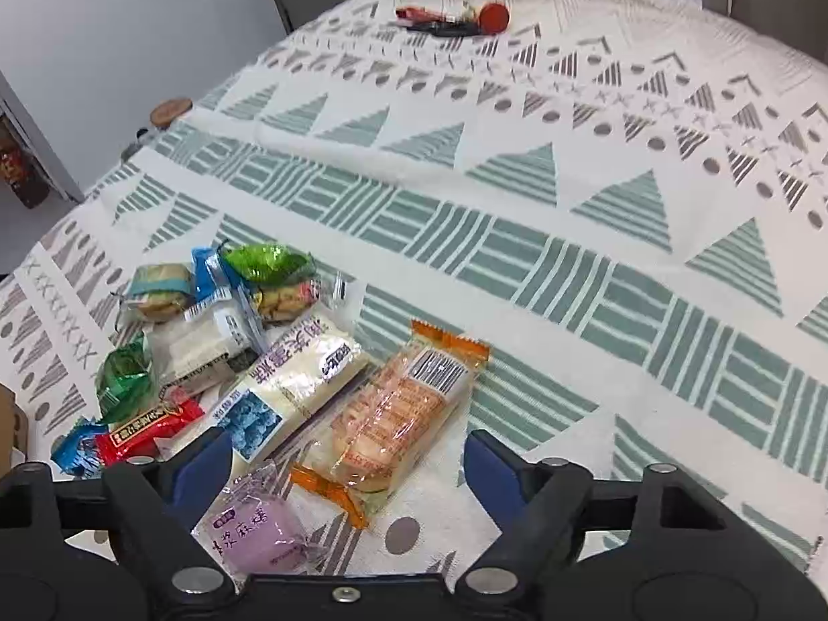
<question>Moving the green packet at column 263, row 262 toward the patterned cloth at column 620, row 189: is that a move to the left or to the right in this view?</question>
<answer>right</answer>
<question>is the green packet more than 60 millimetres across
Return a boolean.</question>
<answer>false</answer>
